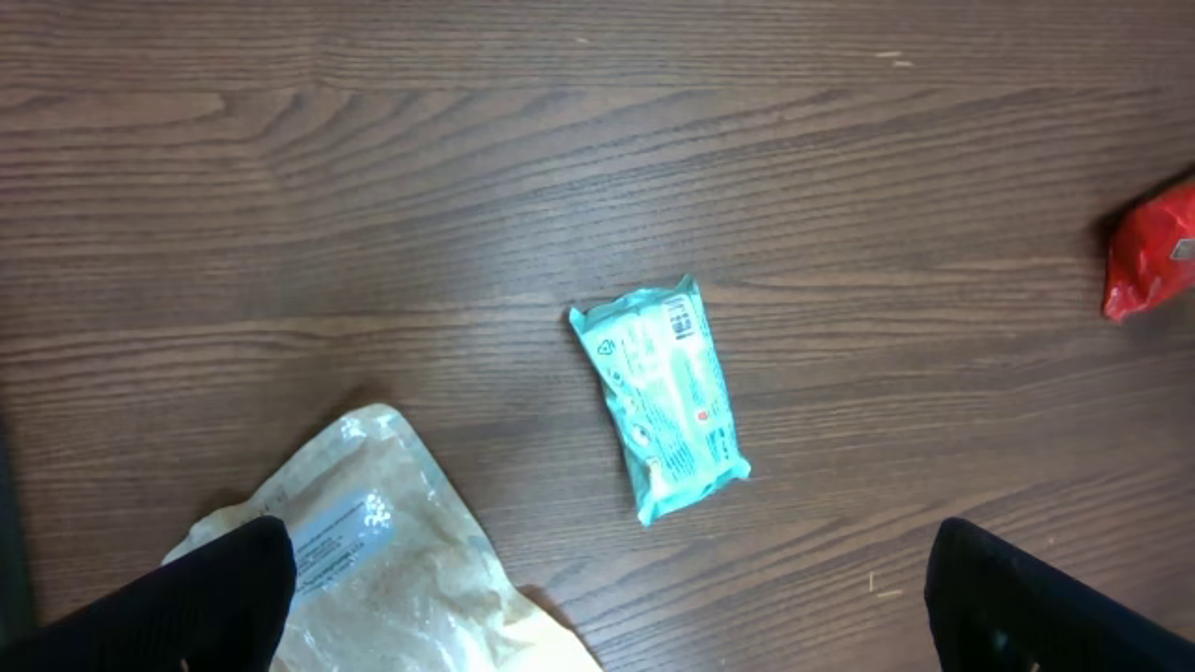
Operator: Told to pick the object farther right in the photo, which should the robot choose: the red packet located at x=1151, y=254 or the green packet located at x=645, y=333?
Robot: the red packet
Operator: Scanning the image right to left, which of the red packet located at x=1151, y=254 or the green packet located at x=645, y=333 would the arm reach last?
Robot: the green packet
